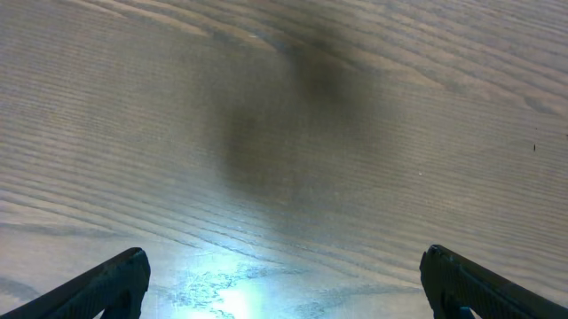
What's the camera depth reading for the spot at (350, 85)? Answer in a sentence.
=> I'd estimate 26.3 centimetres.
Find out if the spot at (90, 246) is farther than 10 centimetres from the camera
=> Yes
Could you figure out which of the spot at (551, 106) and the spot at (192, 223) is farther away? Answer in a sentence.
=> I think the spot at (551, 106).
Estimate how far from the lens the spot at (322, 101) is. Answer in a sentence.
=> It's 25.9 centimetres away.
Range to the spot at (275, 128)? Answer in a sentence.
=> That's 25.3 centimetres.
How far does the camera sit from the spot at (403, 118)? Tell me briefly.
=> 26.3 centimetres from the camera.
Taking depth into account, what's the distance between the spot at (403, 118) and the spot at (275, 128)? Answer in a sentence.
=> They're about 11.7 centimetres apart.
